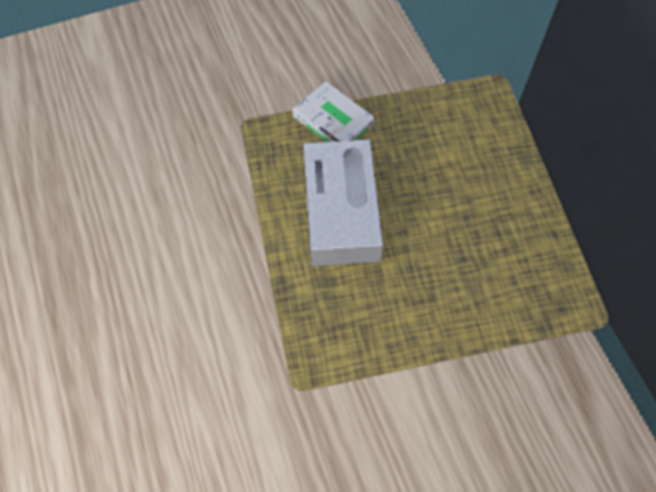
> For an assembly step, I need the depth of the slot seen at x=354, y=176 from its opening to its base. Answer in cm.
1.1
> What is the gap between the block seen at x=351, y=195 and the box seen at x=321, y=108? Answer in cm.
0.7
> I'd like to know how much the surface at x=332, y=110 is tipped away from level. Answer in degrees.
0
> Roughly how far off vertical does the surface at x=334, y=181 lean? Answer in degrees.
90
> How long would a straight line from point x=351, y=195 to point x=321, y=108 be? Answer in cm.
11.0
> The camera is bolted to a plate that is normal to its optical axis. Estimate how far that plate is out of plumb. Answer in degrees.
64
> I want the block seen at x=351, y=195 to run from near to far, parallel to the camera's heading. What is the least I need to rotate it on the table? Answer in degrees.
4
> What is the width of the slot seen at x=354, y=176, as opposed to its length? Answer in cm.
1.8
